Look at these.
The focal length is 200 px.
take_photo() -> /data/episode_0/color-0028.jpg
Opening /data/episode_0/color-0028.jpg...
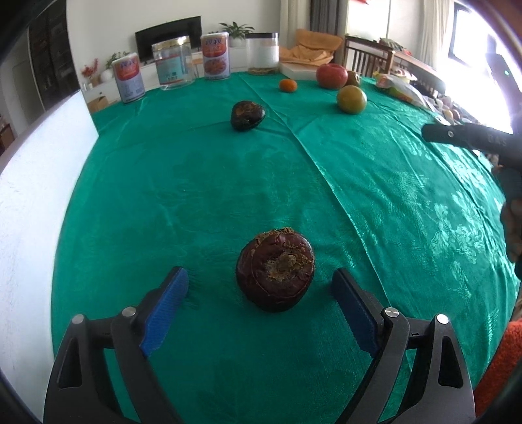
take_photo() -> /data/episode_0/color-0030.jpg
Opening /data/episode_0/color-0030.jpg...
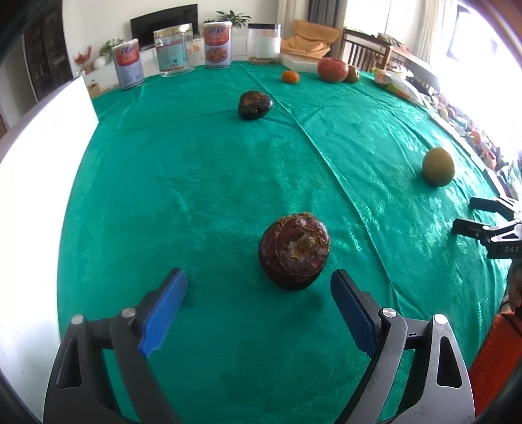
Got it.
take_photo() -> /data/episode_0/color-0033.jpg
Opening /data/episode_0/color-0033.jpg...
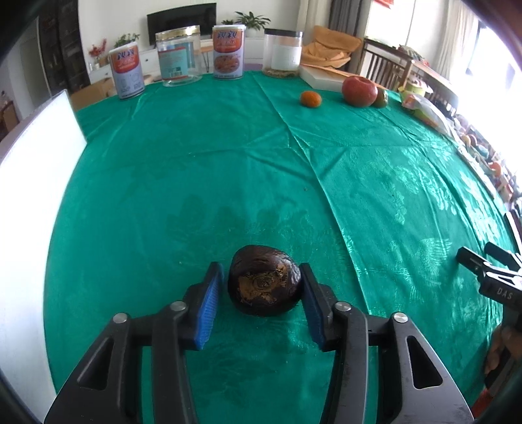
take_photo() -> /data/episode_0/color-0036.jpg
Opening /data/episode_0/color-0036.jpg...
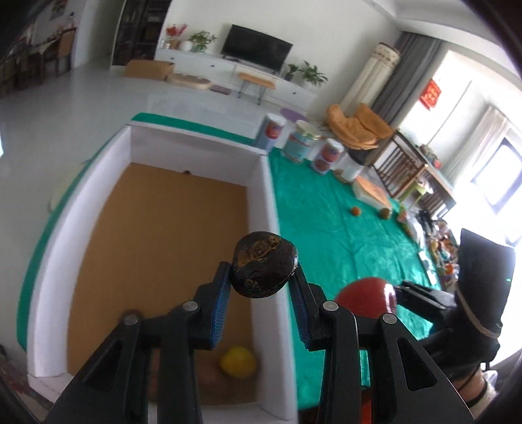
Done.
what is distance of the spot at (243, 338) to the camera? 10.5 in.
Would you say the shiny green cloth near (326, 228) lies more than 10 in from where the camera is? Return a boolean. True
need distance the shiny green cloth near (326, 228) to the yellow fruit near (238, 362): 15.3 in.
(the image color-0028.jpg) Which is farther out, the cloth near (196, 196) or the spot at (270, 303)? The cloth near (196, 196).
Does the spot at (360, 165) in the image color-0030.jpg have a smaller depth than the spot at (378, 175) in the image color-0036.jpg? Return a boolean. True
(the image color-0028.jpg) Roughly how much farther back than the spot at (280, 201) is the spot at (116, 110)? 6.7 in.
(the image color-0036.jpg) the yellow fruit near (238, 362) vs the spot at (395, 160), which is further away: The spot at (395, 160).
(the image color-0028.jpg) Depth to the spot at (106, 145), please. 8.8 in.
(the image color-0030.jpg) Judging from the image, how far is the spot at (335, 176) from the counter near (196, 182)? 4.8 in.
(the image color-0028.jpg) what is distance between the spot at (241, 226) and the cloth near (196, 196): 1.9 in.
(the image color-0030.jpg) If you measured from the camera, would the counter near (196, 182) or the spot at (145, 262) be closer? The spot at (145, 262).
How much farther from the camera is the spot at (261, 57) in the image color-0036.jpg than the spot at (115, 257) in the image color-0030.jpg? 78.4 in.
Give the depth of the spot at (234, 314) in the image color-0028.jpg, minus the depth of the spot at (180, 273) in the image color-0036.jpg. -7.5 in.
